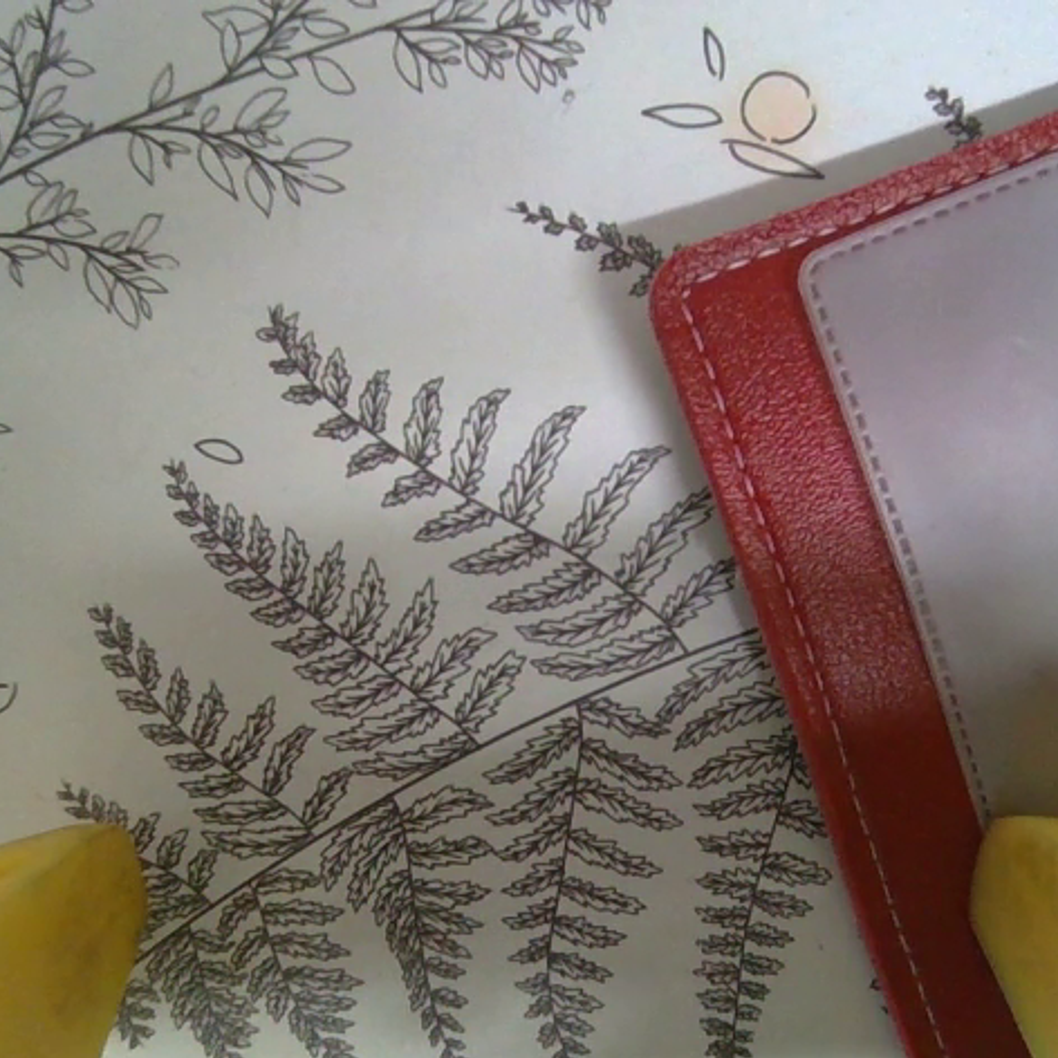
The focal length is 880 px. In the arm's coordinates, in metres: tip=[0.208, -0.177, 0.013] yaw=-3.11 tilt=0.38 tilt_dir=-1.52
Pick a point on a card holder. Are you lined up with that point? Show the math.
Card holder: at (817, 673)
Going straight down, the gripper lands at: (571, 847)
Gap right in the picture ~ 0.026 m
Gap up in the picture ~ 0.020 m
Picture right, in the arm's axes = (cos(yaw), sin(yaw)) = (cos(-3.11), sin(-3.11)) = (-1.000, -0.032)
Picture up, in the arm's axes = (-sin(yaw), cos(yaw)) = (0.032, -1.000)
Move = gap right * picture right + gap up * picture up = 0.026 * (-1.000, -0.032) + 0.020 * (0.032, -1.000) = (-0.025, -0.021) m
Target = tip + move = (0.208, -0.177) + (-0.025, -0.021) = (0.183, -0.198) m
Length of the move = sqrt((-0.025)**2 + (-0.021)**2) = 0.033 m
Lined up (within 0.02 m)? 0.033 >= 0.02, so no
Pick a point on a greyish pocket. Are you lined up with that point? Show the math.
Greyish pocket: at (1018, 494)
Going straight down, the gripper lands at: (571, 847)
Gap right in the picture ~ 0.046 m
Gap up in the picture ~ 0.039 m
Picture right, in the arm's axes = (cos(yaw), sin(yaw)) = (cos(-3.11), sin(-3.11)) = (-1.000, -0.032)
Picture up, in the arm's axes = (-sin(yaw), cos(yaw)) = (0.032, -1.000)
Move = gap right * picture right + gap up * picture up = 0.046 * (-1.000, -0.032) + 0.039 * (0.032, -1.000) = (-0.045, -0.040) m
Target = tip + move = (0.208, -0.177) + (-0.045, -0.040) = (0.163, -0.217) m
Length of the move = sqrt((-0.045)**2 + (-0.040)**2) = 0.060 m
Lined up (within 0.02 m)? 0.060 >= 0.02, so no
